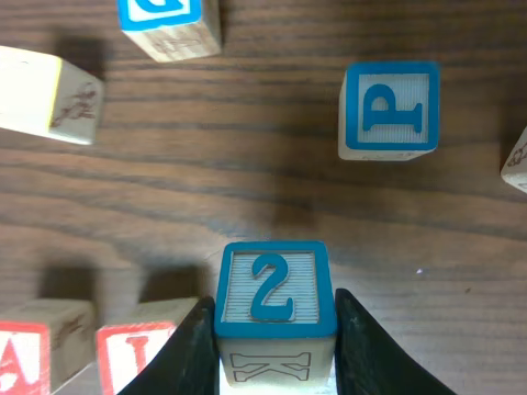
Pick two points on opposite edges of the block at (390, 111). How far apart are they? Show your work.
Physical size ≈ 3.1 cm
Edge pixels: (339, 111), (438, 111)
Size in pixels = 438 − 339 = 99 px
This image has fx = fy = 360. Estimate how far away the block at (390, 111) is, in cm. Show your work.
Depth = focal length × physical size ÷ size in pixels = 360 × 3.1 ÷ 99 = 11.3 cm
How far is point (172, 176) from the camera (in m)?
0.16
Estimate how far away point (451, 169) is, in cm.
14.3
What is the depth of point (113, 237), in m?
0.16
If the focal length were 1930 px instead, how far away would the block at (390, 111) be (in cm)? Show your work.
Depth = focal length × physical size ÷ size in pixels = 1930 × 3.1 ÷ 99 = 60.4 cm
